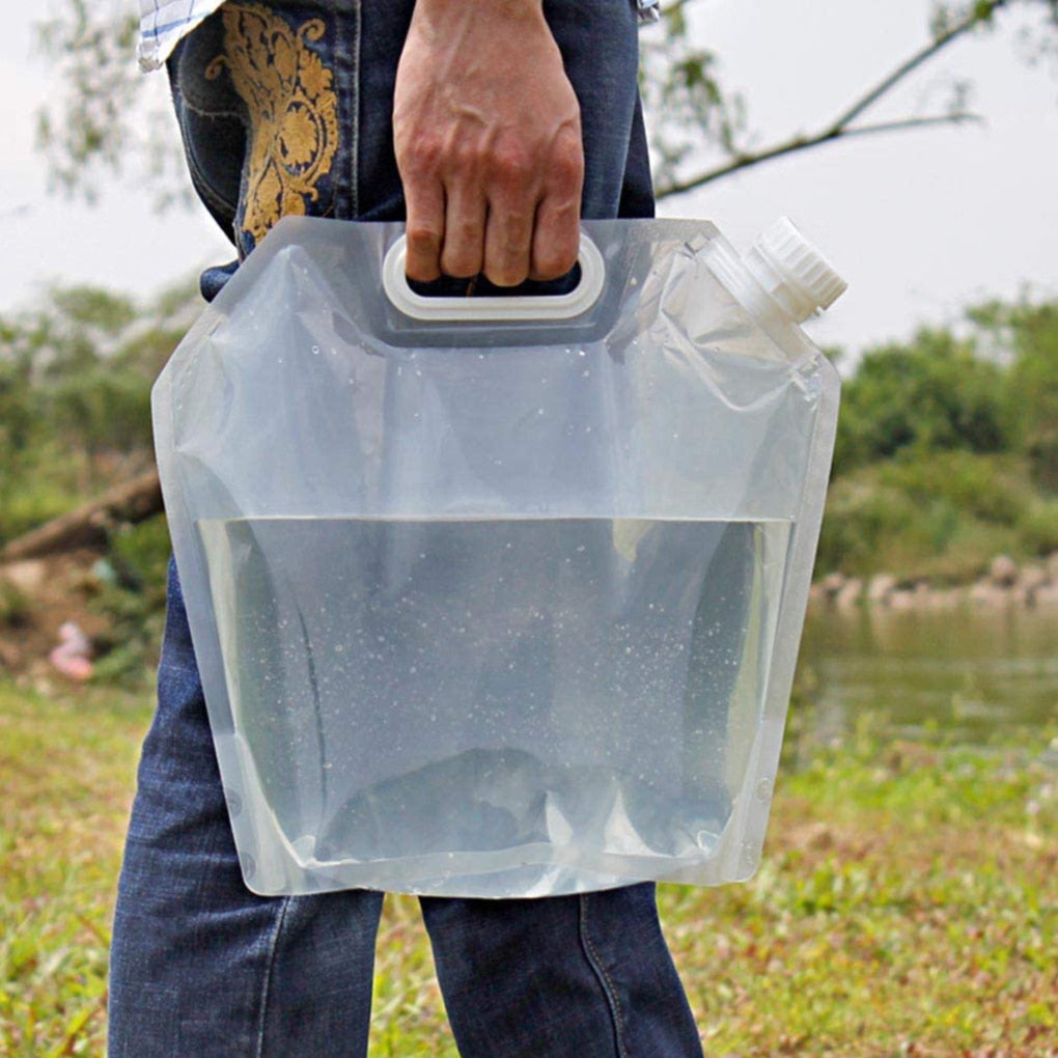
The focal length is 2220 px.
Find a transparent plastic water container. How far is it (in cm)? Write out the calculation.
Pixel: (497, 557)
Edge pixels: (265, 890), (783, 223)
Span in the image = sqrt((783 - 265)^2 + (890 - 223)^2) = 845 px
Actual span: about 39.6 cm
Depth = focal length * actual span / span in the image = 2220 * 39.6 / 845 = 104.0 cm
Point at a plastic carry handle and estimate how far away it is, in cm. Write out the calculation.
Pixel: (494, 304)
Edge pixels: (386, 296), (600, 294)
Span in the image = sqrt((600 - 386)^2 + (296 - 294)^2) = 214 px
Actual span: about 9.9 cm
Depth = focal length * actual span / span in the image = 2220 * 9.9 / 214 = 102.7 cm
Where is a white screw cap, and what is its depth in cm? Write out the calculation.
Pixel: (794, 271)
Edge pixels: (760, 234), (828, 307)
Span in the image = sqrt((828 - 760)^2 + (307 - 234)^2) = 100 px
Actual span: about 4.5 cm
Depth = focal length * actual span / span in the image = 2220 * 4.5 / 100 = 99.9 cm
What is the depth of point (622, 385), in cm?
104.2
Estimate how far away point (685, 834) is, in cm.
106.1
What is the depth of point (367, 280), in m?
1.03
